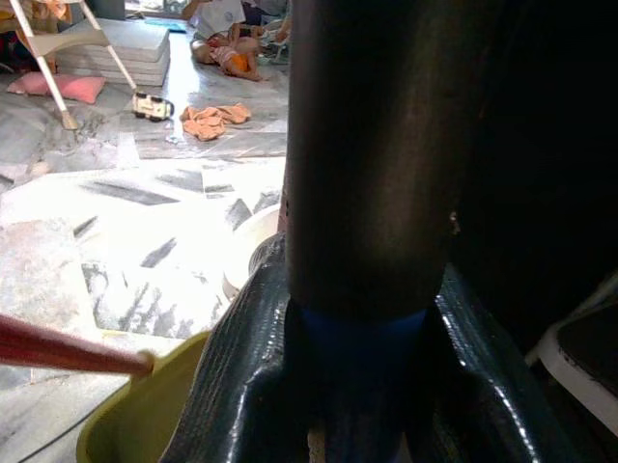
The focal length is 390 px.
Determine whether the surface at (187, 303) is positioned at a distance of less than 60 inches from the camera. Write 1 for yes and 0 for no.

1

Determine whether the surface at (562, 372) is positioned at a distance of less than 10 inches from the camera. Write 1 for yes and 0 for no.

0

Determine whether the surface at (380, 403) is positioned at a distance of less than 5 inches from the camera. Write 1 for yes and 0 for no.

1

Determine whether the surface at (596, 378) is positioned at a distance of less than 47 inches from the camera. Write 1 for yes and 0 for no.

1

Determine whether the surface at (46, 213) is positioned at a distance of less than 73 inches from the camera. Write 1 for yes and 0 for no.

1

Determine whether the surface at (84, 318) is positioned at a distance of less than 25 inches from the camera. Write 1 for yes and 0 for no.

0

